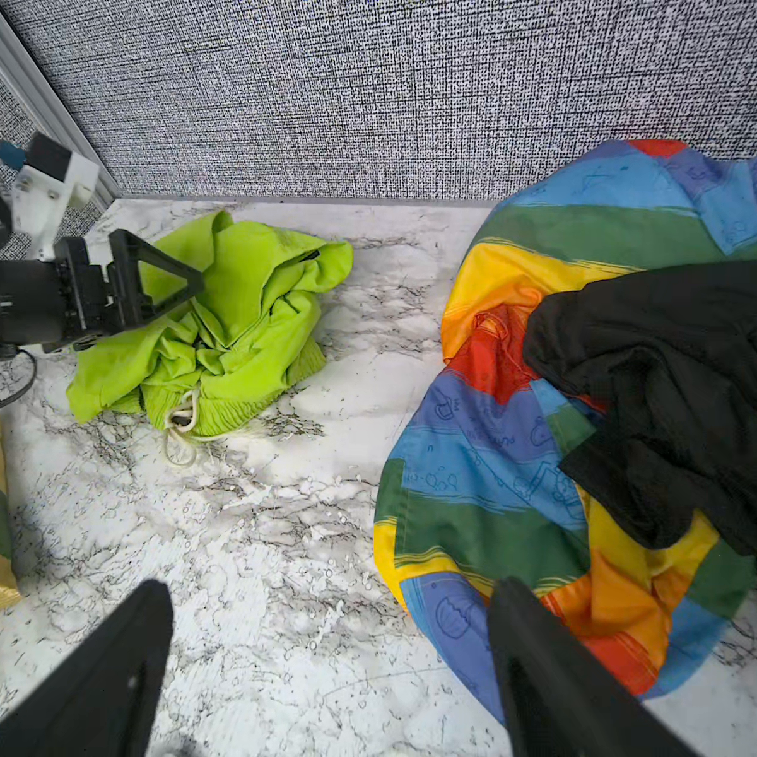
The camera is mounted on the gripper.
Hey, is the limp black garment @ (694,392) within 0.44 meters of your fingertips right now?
Yes.

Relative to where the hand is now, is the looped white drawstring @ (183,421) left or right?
Left.

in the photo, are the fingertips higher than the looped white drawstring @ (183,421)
No.

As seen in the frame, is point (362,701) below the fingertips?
Yes.

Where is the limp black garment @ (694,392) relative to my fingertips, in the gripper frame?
Right: 0.220 meters, down: 0.041 meters, forward: 0.155 meters.

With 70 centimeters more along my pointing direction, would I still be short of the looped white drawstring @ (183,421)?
No.

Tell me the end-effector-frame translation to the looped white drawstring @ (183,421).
Left: 0.147 meters, down: 0.154 meters, forward: 0.299 meters.

